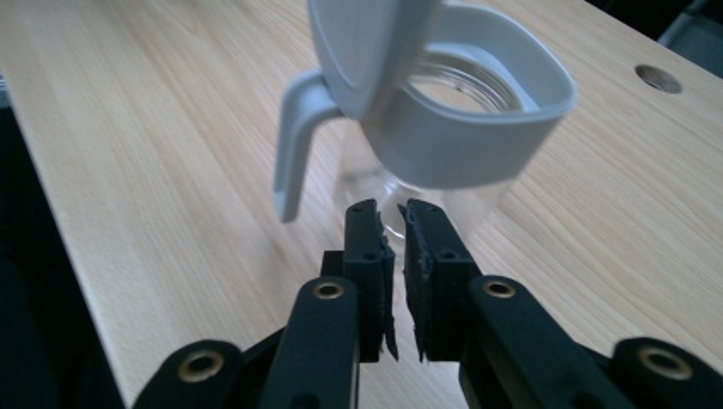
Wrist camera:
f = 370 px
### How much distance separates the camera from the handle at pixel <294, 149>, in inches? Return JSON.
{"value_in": 5.6}

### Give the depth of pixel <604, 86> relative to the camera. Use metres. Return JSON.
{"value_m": 0.359}

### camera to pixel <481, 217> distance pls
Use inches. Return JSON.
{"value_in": 9.1}

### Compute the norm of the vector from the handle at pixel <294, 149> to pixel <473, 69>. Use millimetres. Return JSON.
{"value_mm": 93}

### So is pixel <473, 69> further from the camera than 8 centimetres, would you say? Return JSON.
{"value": true}

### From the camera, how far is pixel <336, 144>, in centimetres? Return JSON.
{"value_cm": 25.0}

